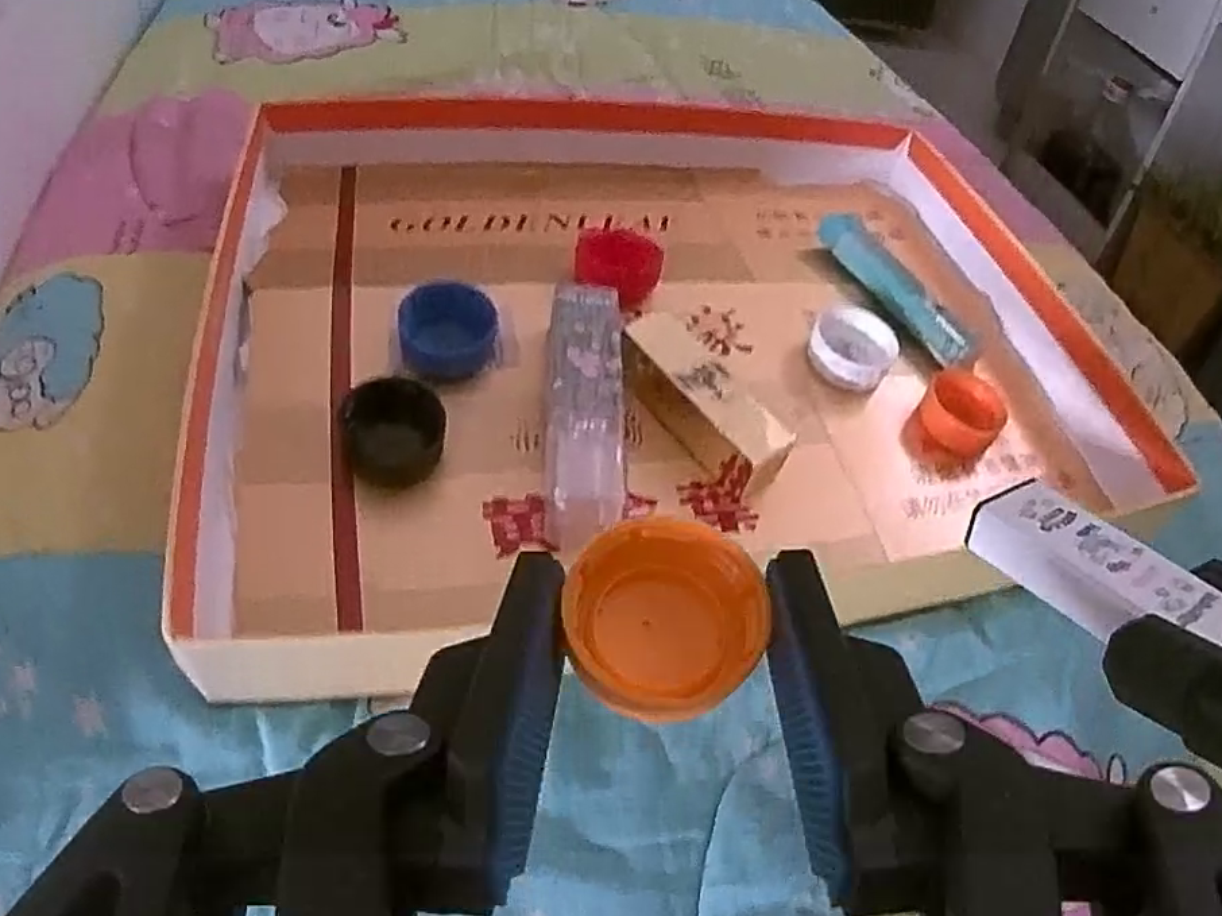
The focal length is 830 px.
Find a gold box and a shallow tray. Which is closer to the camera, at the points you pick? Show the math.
Gold box: at (707, 398), depth ≈ 23.5 cm
Shallow tray: at (201, 364), depth ≈ 19.1 cm
Comparison: 19.1 < 23.5
Closer to the camera: shallow tray
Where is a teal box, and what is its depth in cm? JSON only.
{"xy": [893, 286], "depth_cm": 30.8}
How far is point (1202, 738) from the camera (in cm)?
11.1
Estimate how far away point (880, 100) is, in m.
0.490
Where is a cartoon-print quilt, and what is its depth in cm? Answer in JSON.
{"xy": [46, 688], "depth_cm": 14.4}
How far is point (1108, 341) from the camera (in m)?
0.342
